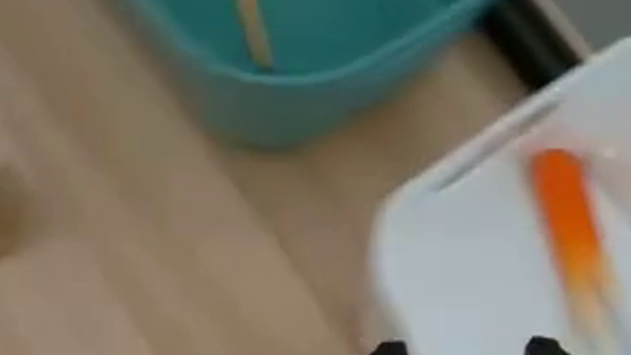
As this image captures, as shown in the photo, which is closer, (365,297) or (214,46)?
(365,297)

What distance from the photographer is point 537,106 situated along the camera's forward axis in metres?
0.213

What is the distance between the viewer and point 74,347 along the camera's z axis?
0.794 ft

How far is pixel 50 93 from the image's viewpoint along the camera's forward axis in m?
0.277

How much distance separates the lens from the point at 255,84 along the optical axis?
0.201 m

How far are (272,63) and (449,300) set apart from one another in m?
0.118

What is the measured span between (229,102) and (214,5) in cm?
9.0

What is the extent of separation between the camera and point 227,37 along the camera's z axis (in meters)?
0.293

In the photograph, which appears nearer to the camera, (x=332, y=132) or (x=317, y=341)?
(x=317, y=341)

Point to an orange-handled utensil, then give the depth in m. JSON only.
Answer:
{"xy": [571, 242], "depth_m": 0.270}

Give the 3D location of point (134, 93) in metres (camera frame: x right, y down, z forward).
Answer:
(-0.068, -0.031, 0.281)

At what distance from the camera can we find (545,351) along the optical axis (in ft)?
0.315

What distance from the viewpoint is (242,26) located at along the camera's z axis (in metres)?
0.296

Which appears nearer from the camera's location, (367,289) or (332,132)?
(367,289)

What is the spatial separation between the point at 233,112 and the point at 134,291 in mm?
74

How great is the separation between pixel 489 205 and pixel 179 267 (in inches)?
4.82

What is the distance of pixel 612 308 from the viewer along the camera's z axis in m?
0.263

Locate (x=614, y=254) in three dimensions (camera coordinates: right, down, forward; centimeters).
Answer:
(12.4, 3.2, 27.3)
